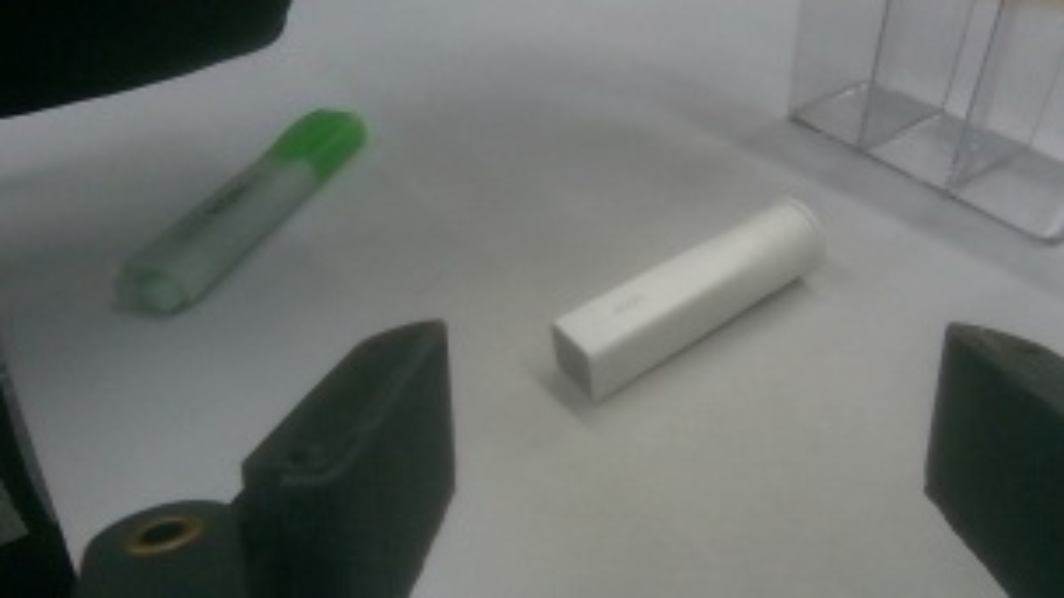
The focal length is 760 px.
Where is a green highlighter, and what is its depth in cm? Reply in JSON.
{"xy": [239, 208], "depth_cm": 26.6}
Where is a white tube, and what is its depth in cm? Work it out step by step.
Pixel: (691, 295)
Endpoints: (671, 261), (708, 332)
Span in the image = √((708 - 671)² + (332 - 261)²) = 80 px
True span ≈ 2.3 cm
Depth = focal length · true span / span in the image = 760 · 2.3 / 80 = 21.8 cm
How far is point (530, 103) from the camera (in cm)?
34.9
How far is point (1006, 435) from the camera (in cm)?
8.5
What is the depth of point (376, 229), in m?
0.277
